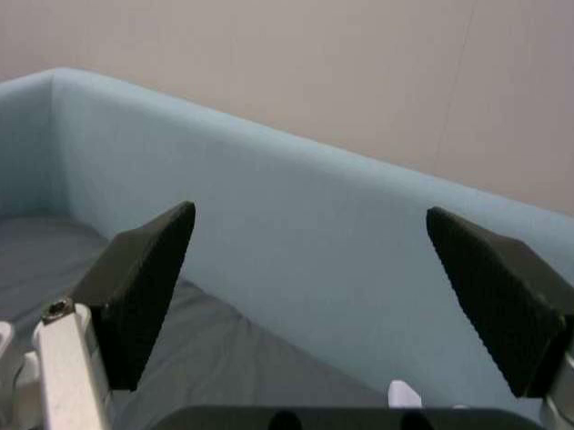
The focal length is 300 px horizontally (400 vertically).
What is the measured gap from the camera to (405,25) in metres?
0.681

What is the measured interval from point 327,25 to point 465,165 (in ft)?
1.377

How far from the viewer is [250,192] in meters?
0.746

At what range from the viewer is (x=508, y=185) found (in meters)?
0.673

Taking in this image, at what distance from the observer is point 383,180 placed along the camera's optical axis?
0.643m

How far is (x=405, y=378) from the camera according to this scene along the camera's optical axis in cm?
67.2

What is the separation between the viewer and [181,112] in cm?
80.5

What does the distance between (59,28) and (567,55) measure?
1.475 m

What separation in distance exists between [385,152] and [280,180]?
0.273 m

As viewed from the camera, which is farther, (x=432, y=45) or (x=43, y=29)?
(x=43, y=29)

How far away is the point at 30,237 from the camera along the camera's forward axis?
81.7 cm

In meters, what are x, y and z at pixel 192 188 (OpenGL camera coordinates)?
(-0.260, 0.054, -0.808)

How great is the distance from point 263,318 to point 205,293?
16.1 cm

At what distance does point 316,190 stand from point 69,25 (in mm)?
1012

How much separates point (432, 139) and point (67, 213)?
1165 mm

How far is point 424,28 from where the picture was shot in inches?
26.36

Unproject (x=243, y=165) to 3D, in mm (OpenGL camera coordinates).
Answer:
(-110, 94, -744)

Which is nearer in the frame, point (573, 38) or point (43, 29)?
point (573, 38)

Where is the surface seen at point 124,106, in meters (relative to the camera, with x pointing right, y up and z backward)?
(-0.474, 0.236, -0.852)

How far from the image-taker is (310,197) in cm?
69.3

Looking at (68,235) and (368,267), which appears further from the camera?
(68,235)
